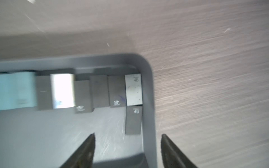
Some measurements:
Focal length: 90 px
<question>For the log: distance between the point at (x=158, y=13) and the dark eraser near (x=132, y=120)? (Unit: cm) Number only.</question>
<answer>16.7</answer>
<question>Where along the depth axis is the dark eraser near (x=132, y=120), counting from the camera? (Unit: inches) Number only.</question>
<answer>6.1</answer>
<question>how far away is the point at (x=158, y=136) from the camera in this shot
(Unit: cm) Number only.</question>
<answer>16.9</answer>
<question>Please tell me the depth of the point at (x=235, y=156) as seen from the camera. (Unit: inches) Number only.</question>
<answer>7.4</answer>
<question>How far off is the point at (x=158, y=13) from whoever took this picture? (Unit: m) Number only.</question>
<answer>0.150</answer>
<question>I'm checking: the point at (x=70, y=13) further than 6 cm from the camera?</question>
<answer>Yes.</answer>
